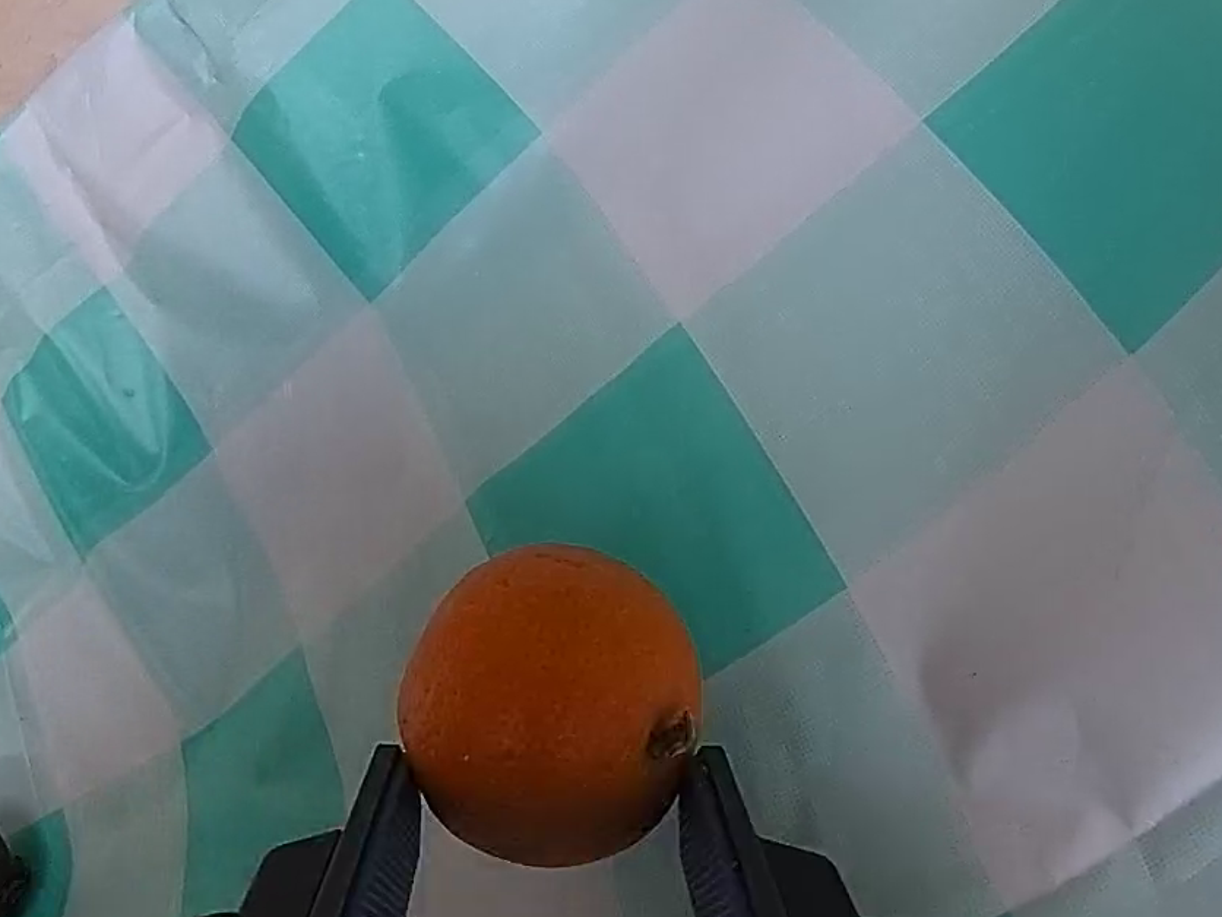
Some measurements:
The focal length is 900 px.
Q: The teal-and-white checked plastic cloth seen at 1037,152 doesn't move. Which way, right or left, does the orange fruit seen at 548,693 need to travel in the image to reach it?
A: Right
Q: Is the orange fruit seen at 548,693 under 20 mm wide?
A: No
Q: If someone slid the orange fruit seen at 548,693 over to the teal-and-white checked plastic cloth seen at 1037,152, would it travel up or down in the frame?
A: Up
